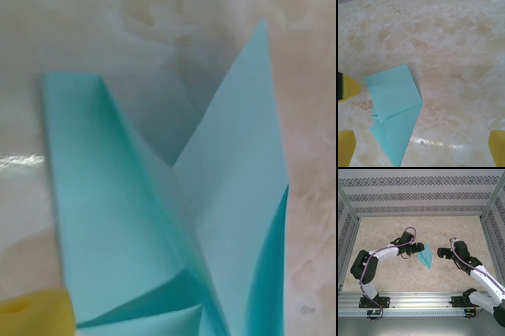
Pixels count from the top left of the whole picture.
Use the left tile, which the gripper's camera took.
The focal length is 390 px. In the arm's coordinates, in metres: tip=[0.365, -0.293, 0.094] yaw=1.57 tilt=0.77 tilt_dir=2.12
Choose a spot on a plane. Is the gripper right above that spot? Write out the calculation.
Plane: pixel (208, 226)
Spot straight below the gripper: (99, 242)
Gap right in the picture: about 0.049 m
Gap up in the picture: about 0.001 m
Picture right, in the arm's axes = (cos(yaw), sin(yaw)) = (cos(1.57), sin(1.57)) = (0.001, 1.000)
Picture up, in the arm's axes = (-sin(yaw), cos(yaw)) = (-1.000, 0.001)
Move = gap right * picture right + gap up * picture up = 0.049 * (0.001, 1.000) + 0.001 * (-1.000, 0.001) = (-0.001, 0.049) m
New position = tip + move = (0.365, -0.293) + (-0.001, 0.049) = (0.364, -0.244) m
Length of the move = sqrt((-0.001)^2 + 0.049^2) = 0.049 m
Lined up (within 0.02 m)? 0.049 >= 0.02, so no
